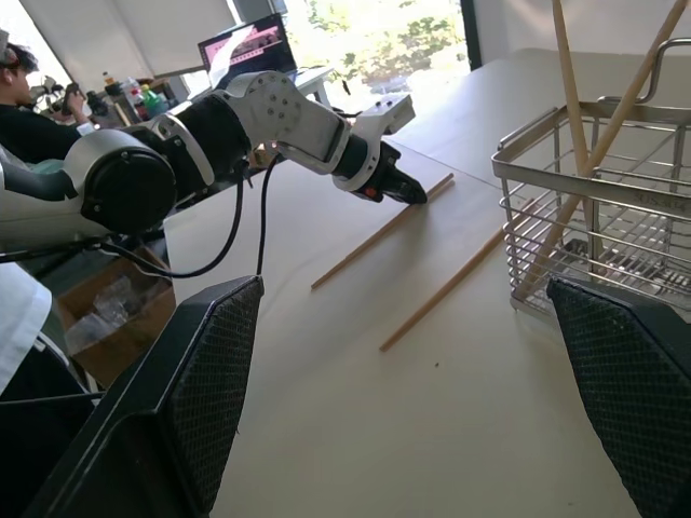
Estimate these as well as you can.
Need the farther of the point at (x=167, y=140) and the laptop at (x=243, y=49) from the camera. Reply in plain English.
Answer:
The laptop at (x=243, y=49) is the more distant one.
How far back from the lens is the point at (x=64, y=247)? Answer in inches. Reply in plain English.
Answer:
Somewhere near 12 inches.
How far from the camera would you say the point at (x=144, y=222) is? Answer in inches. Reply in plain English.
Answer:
About 12 inches.
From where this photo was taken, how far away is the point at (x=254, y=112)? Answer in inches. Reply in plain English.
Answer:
14 inches.
